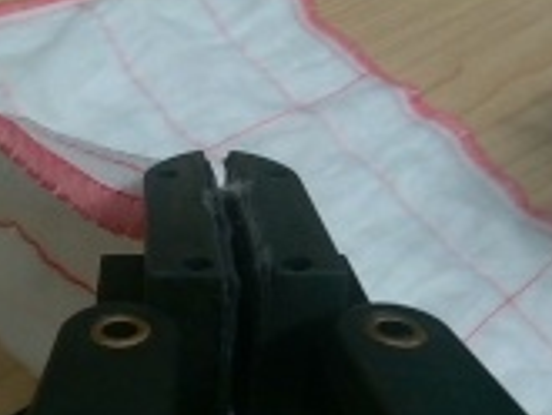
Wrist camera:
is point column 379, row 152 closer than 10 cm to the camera no
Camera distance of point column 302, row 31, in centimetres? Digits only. 28.1
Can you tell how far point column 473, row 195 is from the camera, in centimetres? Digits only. 26.6
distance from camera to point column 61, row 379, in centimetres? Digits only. 6.4
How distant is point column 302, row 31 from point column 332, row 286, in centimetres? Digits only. 21.1
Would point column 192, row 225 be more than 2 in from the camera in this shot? yes
